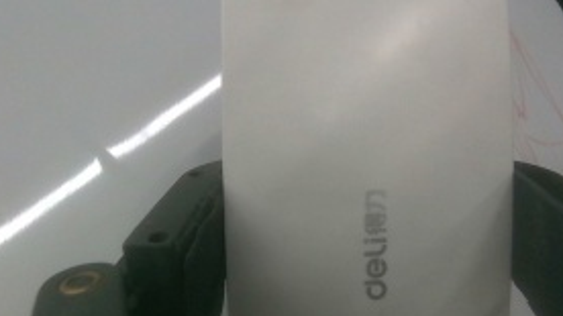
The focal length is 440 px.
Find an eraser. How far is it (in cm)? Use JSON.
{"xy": [366, 172], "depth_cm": 8.8}
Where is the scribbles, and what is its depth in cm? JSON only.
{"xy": [553, 123], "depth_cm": 22.7}
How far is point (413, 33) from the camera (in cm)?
9.0
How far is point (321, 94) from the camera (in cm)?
8.8
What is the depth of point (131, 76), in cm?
17.4
